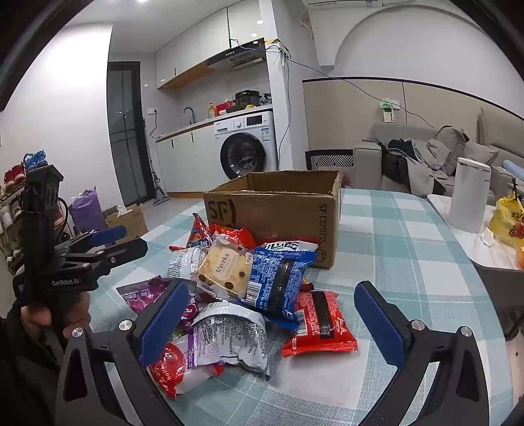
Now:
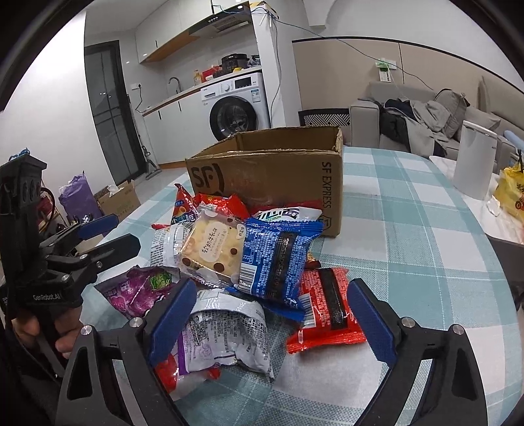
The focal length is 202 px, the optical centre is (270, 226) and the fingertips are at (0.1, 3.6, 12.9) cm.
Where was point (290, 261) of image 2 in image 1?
[288, 281]
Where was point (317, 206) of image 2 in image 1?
[314, 241]
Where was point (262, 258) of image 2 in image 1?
[266, 278]
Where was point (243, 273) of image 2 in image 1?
[250, 289]
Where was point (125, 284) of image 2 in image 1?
[145, 290]
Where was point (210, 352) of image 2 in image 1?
[217, 350]
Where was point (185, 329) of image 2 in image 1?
[197, 331]
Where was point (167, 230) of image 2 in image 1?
[185, 251]
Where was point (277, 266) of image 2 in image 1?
[278, 284]
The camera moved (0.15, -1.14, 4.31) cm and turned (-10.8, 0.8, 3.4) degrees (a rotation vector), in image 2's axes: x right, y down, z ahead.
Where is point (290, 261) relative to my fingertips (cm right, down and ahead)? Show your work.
In image 1: (288, 281)
Lens distortion: small
Corrected for the turn = (288, 281) rotated by (10.8, -0.8, -3.4) degrees = (287, 241)
Parallax in y = 241 − 261 = -20 px
Pixels from centre = 241 − 226 = 15 px
Depth = (focal length × move down − pixels from centre × move ahead) / parallax = (202 × (-1.14) − 15 × 4.31) / (-20) = (-230.28 − 64.65) / (-20) = -294.93 / (-20) = 14.7 cm
Right of the camera = (x − centre x) × depth / focal length = (290 − 270) × 14.7 / 202 = 1.5 cm
Down from the camera = (y − centre y) × depth / focal length = (261 − 226) × 14.7 / 202 = 2.5 cm
Offset = (right, down, depth) − fingertips = (1.5, 2.5, 14.7) − (0.1, 3.6, 12.9) = (1.4, -1.1, 1.8) cm
Between the fingers? no
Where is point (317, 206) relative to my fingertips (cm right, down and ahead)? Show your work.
In image 1: (314, 241)
Lens distortion: small
Corrected for the turn = (314, 241) rotated by (10.8, -0.8, -3.4) degrees = (311, 200)
Parallax in x = 311 − 317 = -6 px, too small to triangulate
Depth by eye ≈ 23.9 cm
Right of the camera = (x − centre x) × depth / focal length = (317 − 270) × 23.9 / 202 = 5.6 cm
Down from the camera = (y − centre y) × depth / focal length = (206 − 226) × 23.9 / 202 = -2.4 cm
Offset = (right, down, depth) − fingertips = (5.6, -2.4, 23.9) − (0.1, 3.6, 12.9) = (5.5, -6.0, 11.0) cm
Between the fingers? no
